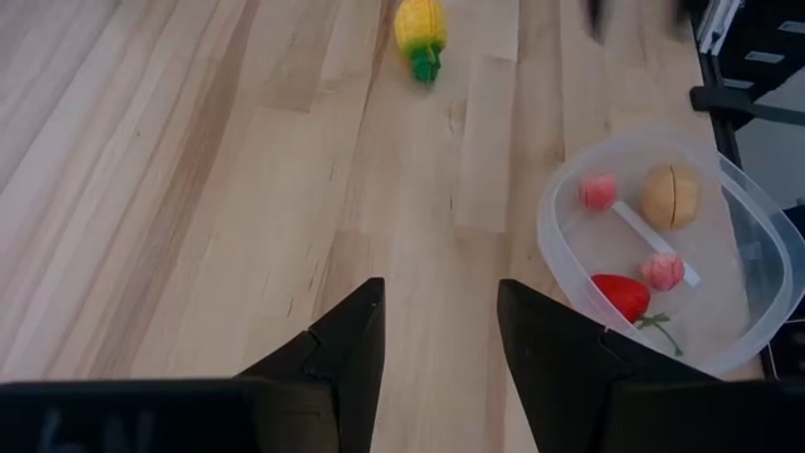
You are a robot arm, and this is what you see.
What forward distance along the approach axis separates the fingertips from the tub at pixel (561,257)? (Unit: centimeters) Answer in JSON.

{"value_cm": 17.0}

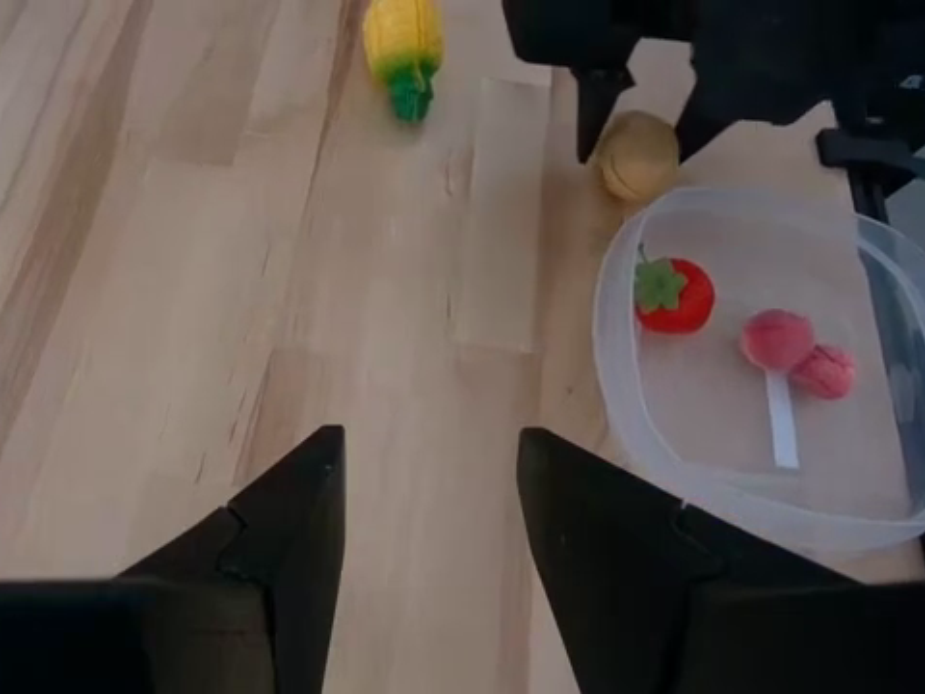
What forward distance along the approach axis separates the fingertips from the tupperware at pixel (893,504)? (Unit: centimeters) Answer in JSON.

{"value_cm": 17.6}

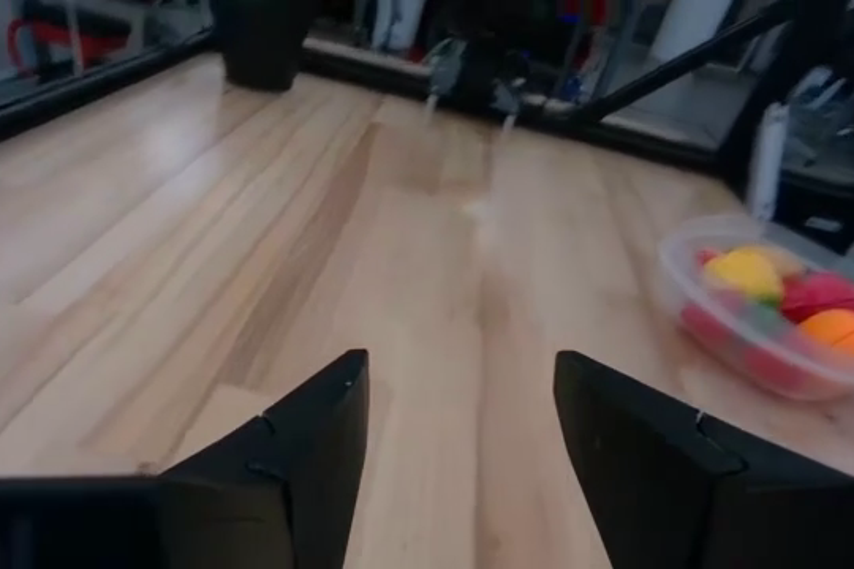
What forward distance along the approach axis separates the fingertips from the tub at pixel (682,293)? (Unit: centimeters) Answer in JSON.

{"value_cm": 27.4}

